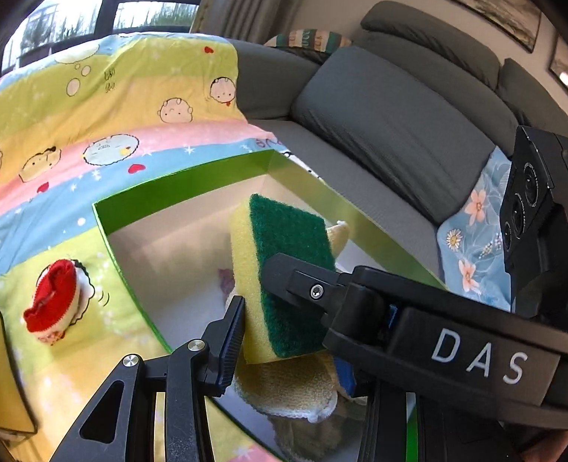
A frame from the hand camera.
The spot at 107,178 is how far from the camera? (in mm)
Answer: About 224 mm.
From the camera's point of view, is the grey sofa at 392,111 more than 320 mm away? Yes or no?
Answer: yes
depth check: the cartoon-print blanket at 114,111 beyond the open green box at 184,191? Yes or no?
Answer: yes
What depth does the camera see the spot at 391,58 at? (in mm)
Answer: The camera is 516 mm from the spot at 391,58.
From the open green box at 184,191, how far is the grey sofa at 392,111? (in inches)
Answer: Somewhere around 21.6 in.
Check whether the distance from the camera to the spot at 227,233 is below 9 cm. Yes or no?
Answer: no
